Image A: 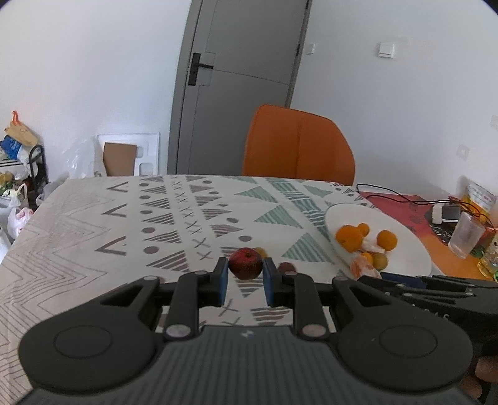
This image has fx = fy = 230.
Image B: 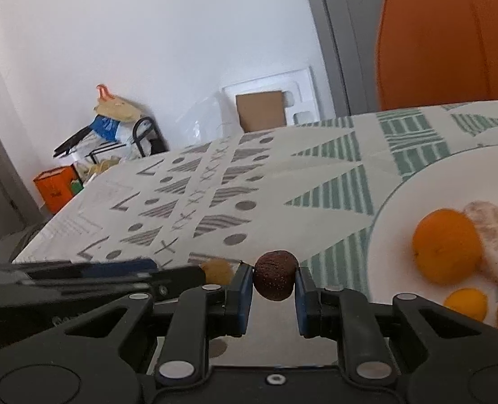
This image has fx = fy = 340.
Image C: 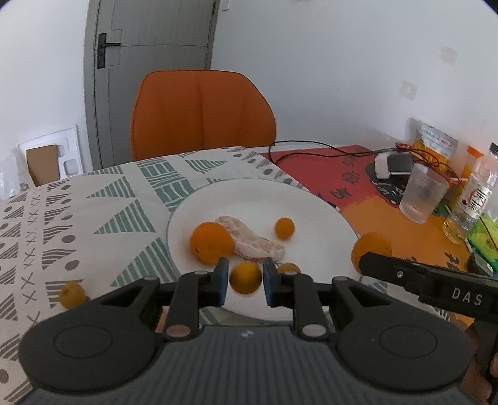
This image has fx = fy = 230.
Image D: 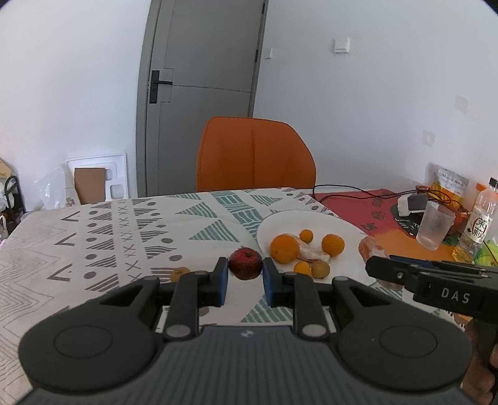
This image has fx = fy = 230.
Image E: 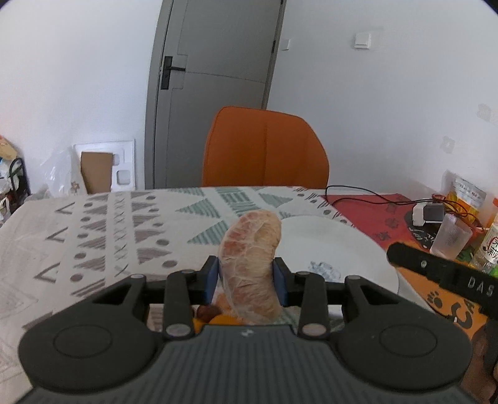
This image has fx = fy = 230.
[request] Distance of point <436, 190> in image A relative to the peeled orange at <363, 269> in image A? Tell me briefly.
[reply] Roughly 836 millimetres in a straight line.
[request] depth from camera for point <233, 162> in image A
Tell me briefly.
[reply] Point <233, 162> in image A sits about 1789 millimetres away.
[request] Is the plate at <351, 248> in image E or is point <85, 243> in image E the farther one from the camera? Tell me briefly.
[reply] My answer is the plate at <351, 248> in image E.
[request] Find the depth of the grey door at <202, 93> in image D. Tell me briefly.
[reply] I'd estimate 1499 millimetres.
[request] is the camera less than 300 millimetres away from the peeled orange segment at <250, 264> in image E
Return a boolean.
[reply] True
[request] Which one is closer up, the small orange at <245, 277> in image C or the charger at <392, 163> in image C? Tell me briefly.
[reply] It's the small orange.
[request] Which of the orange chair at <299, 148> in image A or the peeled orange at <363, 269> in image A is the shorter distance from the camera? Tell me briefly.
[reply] That would be the peeled orange.
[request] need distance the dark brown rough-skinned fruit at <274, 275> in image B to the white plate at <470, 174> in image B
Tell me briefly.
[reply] They're about 163 millimetres apart.
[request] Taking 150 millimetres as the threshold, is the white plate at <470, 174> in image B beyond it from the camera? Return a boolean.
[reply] True
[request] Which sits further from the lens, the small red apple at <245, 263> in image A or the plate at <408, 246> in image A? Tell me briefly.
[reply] The plate lies farther out.
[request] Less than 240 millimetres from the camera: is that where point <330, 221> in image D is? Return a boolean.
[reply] False
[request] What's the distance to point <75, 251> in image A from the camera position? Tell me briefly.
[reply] Approximately 225 millimetres.
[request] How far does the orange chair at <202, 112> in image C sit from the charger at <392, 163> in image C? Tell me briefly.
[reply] They're about 570 millimetres apart.
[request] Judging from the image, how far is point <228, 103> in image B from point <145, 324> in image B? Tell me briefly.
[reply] approx 1634 millimetres
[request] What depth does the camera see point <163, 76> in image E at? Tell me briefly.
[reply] Around 1271 millimetres.
